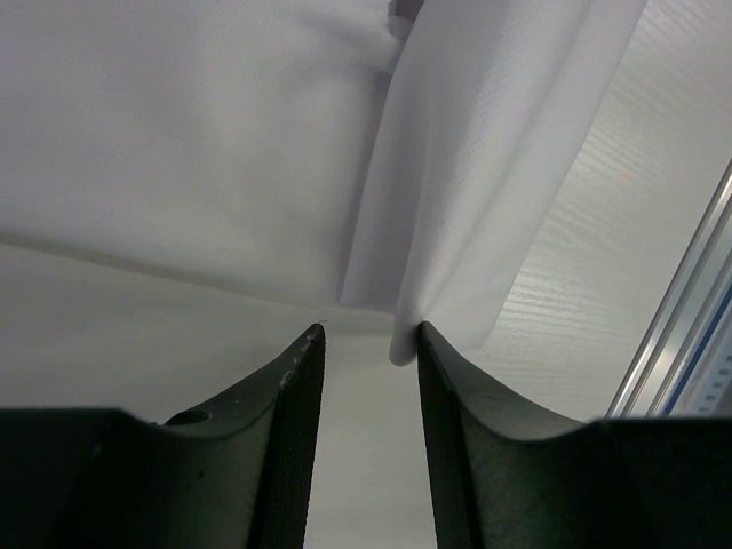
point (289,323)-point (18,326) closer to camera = point (18,326)
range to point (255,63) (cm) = 13.6
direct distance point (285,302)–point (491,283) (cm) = 8.2
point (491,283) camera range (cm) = 18.2
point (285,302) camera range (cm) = 16.7
